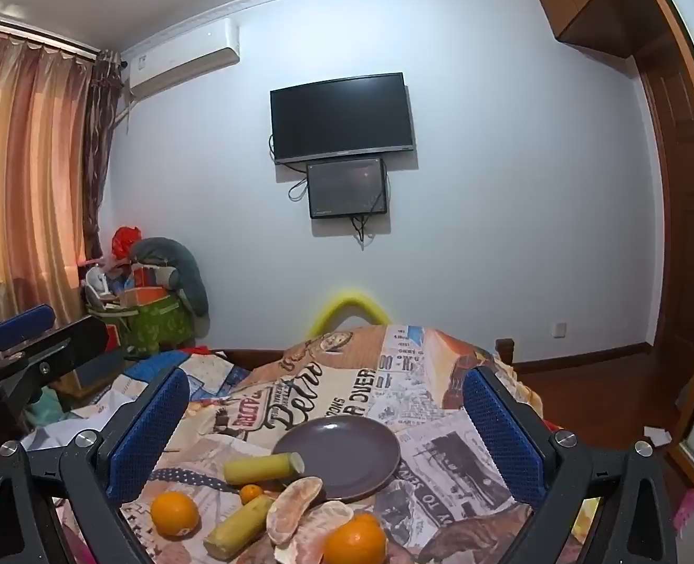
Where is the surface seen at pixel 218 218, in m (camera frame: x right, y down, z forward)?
(-0.753, -0.373, 1.781)

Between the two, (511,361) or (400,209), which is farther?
(400,209)

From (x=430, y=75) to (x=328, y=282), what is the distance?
128.7 cm

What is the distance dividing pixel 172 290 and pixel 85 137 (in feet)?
4.253

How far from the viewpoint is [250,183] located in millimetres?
1719

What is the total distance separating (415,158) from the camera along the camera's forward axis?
5.181 feet

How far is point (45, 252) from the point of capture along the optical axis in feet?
4.109

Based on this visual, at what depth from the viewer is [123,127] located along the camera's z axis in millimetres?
1770

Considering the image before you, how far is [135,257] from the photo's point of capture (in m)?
1.711

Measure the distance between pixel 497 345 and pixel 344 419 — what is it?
2.478 ft

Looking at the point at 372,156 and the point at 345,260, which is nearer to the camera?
the point at 372,156

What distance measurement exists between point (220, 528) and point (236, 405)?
1.105 ft

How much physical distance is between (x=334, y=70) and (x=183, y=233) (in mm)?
1333

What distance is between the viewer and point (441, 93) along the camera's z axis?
1.486m

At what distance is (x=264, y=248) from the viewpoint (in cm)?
177.6

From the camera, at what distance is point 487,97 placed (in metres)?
1.452

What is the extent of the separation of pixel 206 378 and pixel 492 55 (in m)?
2.154

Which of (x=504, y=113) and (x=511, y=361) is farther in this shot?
(x=504, y=113)

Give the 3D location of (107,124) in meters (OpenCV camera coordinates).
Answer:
(-1.684, -1.130, 1.644)

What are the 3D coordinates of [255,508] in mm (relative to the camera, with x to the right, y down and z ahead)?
(-102, 268, 305)

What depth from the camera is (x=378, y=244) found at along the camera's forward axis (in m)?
1.691
